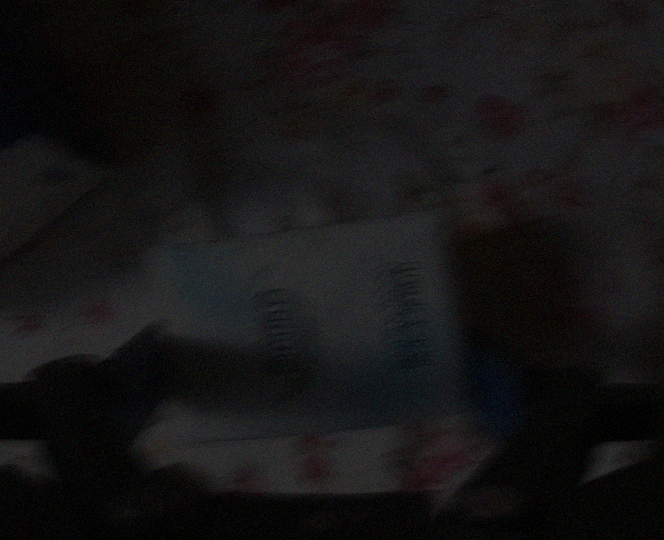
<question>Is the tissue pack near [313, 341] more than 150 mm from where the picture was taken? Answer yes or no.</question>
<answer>no</answer>
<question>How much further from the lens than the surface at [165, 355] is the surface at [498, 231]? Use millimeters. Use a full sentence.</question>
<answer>The surface at [498, 231] is more remote from the camera than the surface at [165, 355] by 55 mm.</answer>
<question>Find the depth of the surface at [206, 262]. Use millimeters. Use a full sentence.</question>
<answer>The distance between the camera and the surface at [206, 262] comes out to 120 mm.</answer>
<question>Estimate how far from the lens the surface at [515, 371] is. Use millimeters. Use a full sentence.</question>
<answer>In camera coordinates, the surface at [515, 371] has a depth of 98 mm.</answer>
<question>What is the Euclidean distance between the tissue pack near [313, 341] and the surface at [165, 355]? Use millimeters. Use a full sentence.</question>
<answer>The distance of the tissue pack near [313, 341] from the surface at [165, 355] is about 31 mm.</answer>
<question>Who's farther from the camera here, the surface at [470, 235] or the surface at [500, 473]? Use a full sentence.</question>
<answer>In terms of distance to the camera, between the surface at [470, 235] and the surface at [500, 473] the larger belongs to the surface at [470, 235].</answer>
